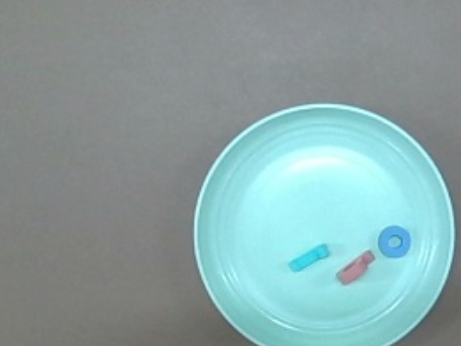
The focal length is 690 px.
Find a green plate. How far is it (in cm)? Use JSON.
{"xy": [301, 168], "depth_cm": 53.1}
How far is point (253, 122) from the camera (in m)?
0.53
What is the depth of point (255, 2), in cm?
51.5
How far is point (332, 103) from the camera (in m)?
0.53
